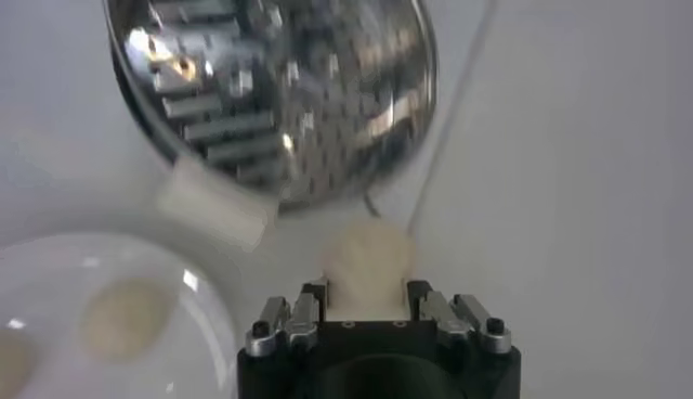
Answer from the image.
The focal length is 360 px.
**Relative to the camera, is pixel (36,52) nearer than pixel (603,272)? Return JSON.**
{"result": true}

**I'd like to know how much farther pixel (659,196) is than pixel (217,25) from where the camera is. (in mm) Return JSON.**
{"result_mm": 380}

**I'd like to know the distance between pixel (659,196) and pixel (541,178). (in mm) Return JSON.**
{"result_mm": 326}

